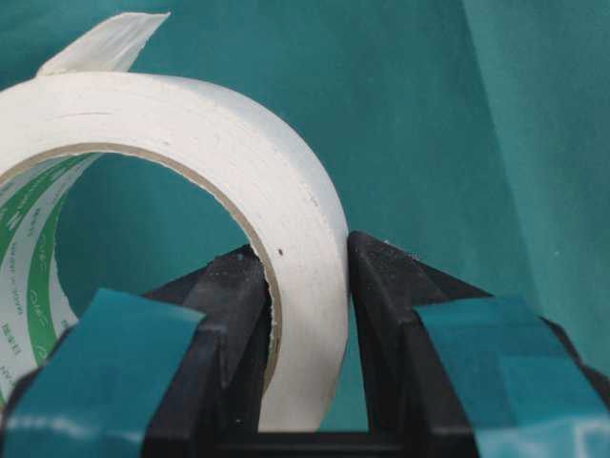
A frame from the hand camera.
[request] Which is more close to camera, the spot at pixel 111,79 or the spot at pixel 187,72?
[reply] The spot at pixel 111,79
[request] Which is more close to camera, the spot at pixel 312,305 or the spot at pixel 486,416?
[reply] The spot at pixel 486,416
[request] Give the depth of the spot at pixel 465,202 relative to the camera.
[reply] 10.8 inches
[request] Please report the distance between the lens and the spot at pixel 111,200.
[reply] 11.5 inches
